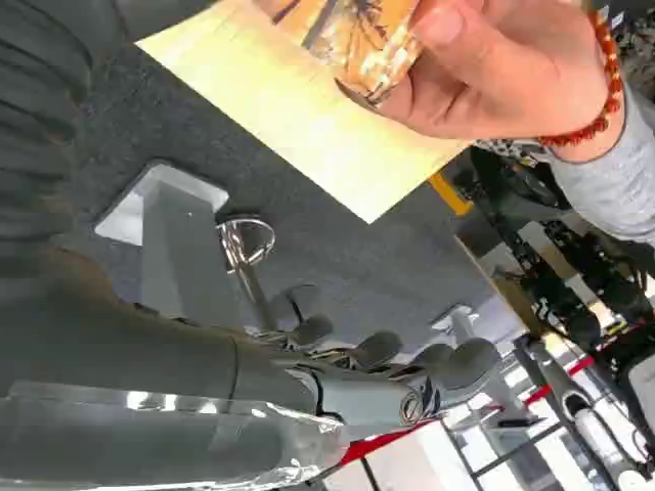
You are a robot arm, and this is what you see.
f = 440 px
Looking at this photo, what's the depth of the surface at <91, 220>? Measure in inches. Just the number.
54.1
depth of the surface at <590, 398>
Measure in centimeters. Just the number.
151.8
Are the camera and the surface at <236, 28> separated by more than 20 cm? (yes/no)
Yes.
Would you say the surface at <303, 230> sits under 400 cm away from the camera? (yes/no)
Yes.
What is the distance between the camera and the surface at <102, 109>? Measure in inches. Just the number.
44.3
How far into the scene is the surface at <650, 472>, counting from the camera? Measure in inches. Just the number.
54.3
